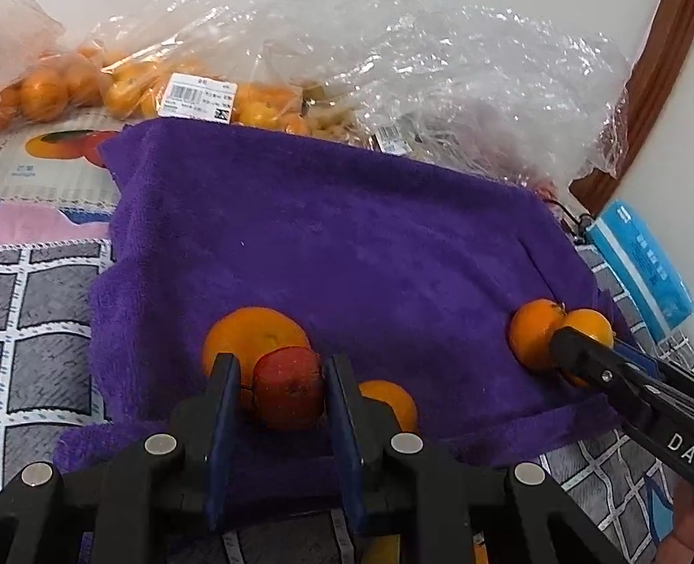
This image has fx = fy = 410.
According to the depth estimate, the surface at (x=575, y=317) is 208 mm from the camera.
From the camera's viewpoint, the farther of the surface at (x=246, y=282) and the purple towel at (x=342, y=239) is the purple towel at (x=342, y=239).
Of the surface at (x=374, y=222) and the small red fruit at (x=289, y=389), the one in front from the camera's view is the small red fruit at (x=289, y=389).
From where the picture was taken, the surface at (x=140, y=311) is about 125 mm away.
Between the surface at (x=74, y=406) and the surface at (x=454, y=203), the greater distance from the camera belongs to the surface at (x=454, y=203).
